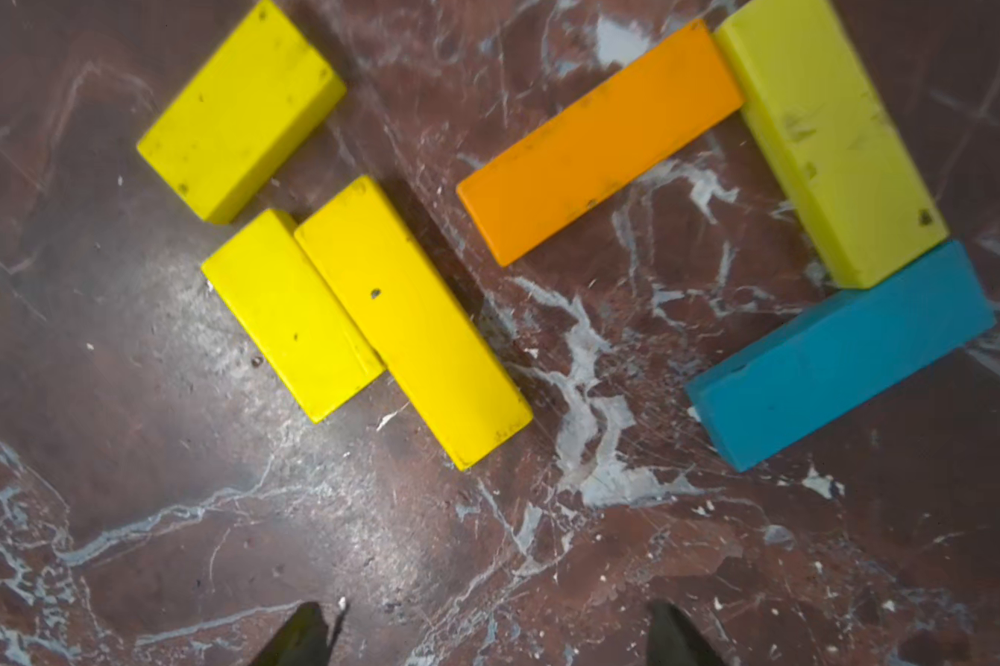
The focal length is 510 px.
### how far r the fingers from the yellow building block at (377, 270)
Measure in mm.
approx. 101 mm

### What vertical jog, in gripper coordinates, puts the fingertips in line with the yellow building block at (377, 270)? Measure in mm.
up: 34 mm

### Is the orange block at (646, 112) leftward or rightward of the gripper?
right

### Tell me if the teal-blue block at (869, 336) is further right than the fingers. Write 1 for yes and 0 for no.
1

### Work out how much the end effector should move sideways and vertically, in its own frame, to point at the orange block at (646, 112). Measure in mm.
right: 48 mm, then up: 76 mm

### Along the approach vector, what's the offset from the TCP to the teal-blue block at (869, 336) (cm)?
approx. 8.1 cm

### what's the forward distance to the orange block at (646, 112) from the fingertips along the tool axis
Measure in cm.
approx. 10.3 cm

